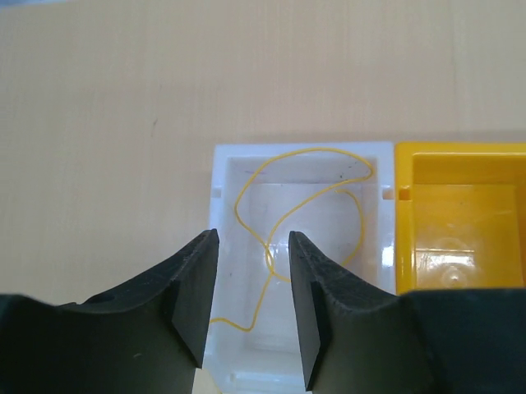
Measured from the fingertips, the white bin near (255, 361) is 15.5 cm away.
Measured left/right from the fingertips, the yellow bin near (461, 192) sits 16.8 cm right.
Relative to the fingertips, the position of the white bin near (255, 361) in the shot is lower.
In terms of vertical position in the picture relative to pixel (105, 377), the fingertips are further up.
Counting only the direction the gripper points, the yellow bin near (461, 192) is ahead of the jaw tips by 8.9 cm.
